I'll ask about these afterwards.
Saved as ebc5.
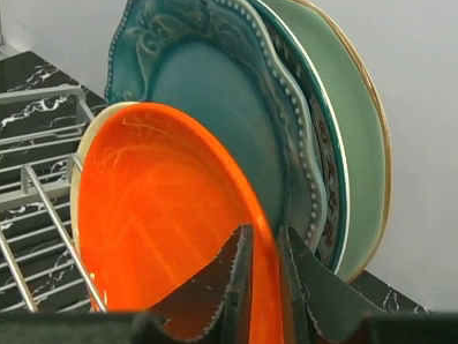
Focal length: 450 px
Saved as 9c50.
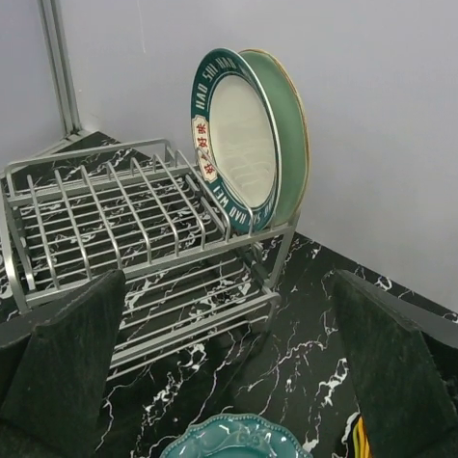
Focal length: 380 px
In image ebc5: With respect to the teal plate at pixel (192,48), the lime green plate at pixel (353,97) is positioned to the right in the frame.
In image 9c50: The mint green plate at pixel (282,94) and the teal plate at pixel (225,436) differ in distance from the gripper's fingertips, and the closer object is the mint green plate.
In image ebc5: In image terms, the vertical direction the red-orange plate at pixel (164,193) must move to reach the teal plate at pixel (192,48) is up.
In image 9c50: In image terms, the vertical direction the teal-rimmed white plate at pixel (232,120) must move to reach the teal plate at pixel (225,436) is down.
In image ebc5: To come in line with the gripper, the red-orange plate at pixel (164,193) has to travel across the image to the right.
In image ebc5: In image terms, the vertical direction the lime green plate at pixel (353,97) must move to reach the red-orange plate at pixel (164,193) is down.
